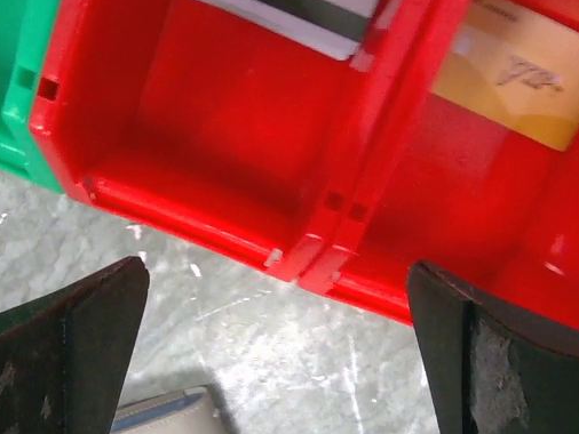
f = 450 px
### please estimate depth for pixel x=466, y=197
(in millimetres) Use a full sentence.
The camera is separated from pixel x=466, y=197 by 245mm.

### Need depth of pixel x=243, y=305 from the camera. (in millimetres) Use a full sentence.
The photo places pixel x=243, y=305 at a depth of 268mm.

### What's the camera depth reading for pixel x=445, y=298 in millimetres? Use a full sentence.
The photo places pixel x=445, y=298 at a depth of 110mm.

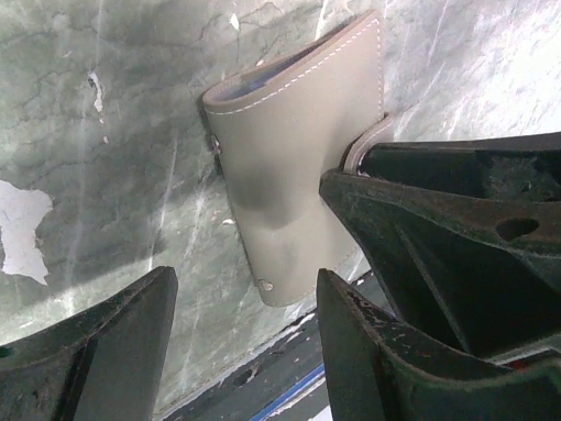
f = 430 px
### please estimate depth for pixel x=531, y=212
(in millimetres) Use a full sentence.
The camera is separated from pixel x=531, y=212 by 105mm.

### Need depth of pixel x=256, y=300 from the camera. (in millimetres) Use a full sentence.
The photo places pixel x=256, y=300 at a depth of 212mm.

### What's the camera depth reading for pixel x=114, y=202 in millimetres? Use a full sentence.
The photo places pixel x=114, y=202 at a depth of 138mm.

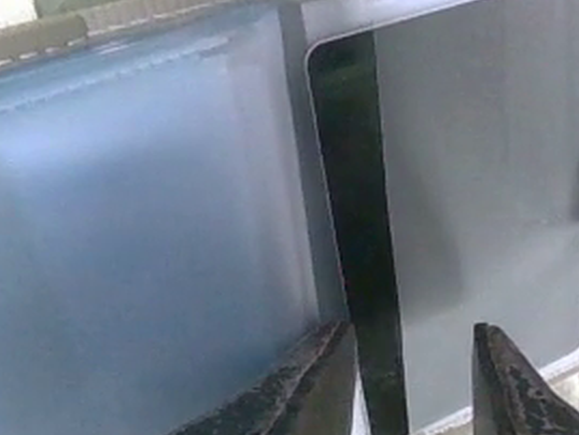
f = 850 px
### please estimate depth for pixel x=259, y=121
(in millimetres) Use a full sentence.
The camera is separated from pixel x=259, y=121 by 133mm.

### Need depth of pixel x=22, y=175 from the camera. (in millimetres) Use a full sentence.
The photo places pixel x=22, y=175 at a depth of 123mm.

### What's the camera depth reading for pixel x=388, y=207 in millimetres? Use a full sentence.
The photo places pixel x=388, y=207 at a depth of 148mm.

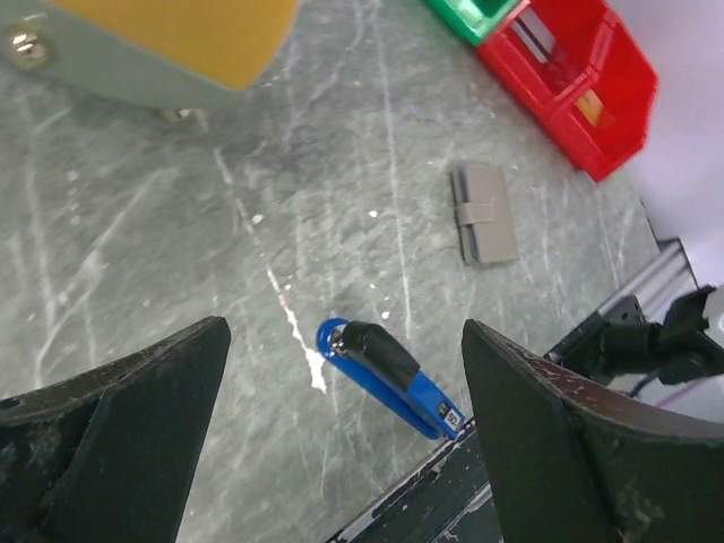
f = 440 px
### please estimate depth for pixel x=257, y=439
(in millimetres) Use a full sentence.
The camera is separated from pixel x=257, y=439 by 331mm.

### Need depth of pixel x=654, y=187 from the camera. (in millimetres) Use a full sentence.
The photo places pixel x=654, y=187 at a depth of 708mm.

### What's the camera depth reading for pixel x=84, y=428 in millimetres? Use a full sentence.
The photo places pixel x=84, y=428 at a depth of 76mm.

